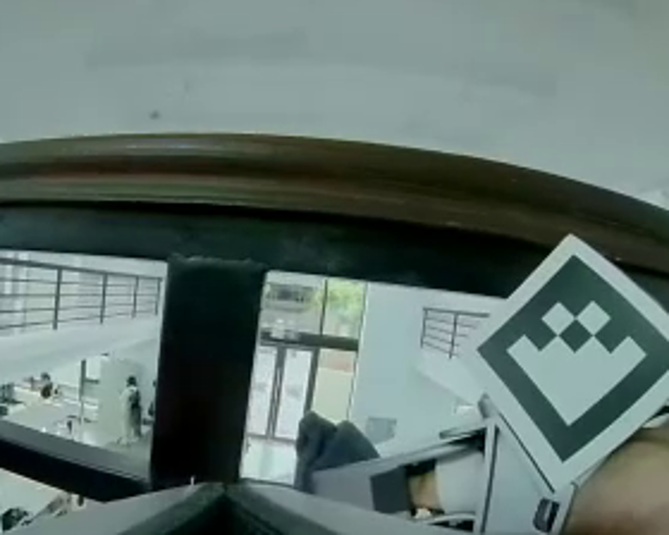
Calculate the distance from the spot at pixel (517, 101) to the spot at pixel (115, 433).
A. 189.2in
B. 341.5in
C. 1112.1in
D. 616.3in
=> B. 341.5in
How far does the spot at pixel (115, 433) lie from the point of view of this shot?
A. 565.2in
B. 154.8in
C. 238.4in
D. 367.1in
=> C. 238.4in
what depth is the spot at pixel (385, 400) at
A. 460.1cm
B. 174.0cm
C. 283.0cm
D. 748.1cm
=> D. 748.1cm
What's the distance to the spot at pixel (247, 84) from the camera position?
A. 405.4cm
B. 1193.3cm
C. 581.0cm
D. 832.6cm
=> A. 405.4cm
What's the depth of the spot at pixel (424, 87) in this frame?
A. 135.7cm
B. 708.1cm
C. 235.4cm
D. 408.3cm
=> D. 408.3cm
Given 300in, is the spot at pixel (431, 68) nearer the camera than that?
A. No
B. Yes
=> B. Yes
